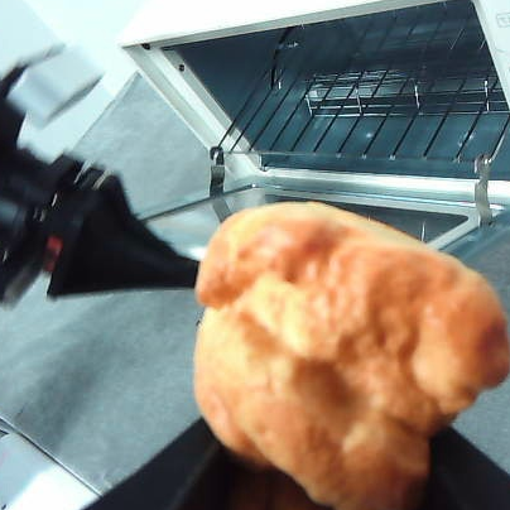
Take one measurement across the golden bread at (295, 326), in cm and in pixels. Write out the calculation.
Physical size: about 4.4 cm
Opposite edges: (201, 270), (450, 418)
Size in the image = sqrt((450 - 201)^2 + (418 - 270)^2) = 290 px
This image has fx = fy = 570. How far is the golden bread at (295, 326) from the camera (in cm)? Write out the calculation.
Distance = focal length * physical size / size in the image = 570 * 4.4 / 290 = 8.6 cm
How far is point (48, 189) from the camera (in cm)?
32.0
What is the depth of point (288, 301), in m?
0.082
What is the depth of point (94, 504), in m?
0.078
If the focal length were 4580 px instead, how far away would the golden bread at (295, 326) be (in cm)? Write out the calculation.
Distance = focal length * physical size / size in the image = 4580 * 4.4 / 290 = 69.5 cm
